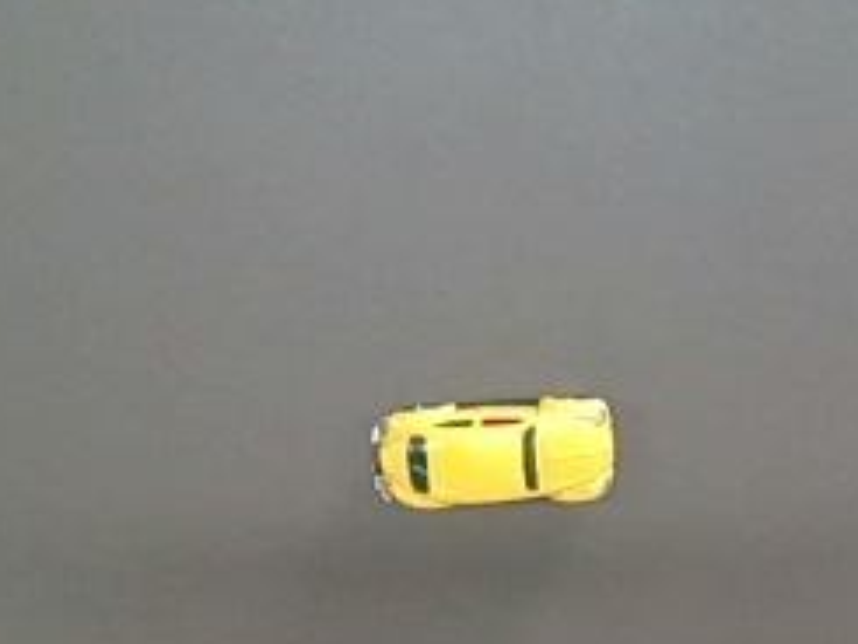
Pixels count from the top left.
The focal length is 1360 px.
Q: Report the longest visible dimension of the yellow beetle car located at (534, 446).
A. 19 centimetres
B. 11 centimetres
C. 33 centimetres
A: B. 11 centimetres
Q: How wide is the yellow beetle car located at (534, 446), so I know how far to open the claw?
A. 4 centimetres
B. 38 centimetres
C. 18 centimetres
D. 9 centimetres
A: A. 4 centimetres
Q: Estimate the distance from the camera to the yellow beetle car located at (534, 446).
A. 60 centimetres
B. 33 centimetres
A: A. 60 centimetres
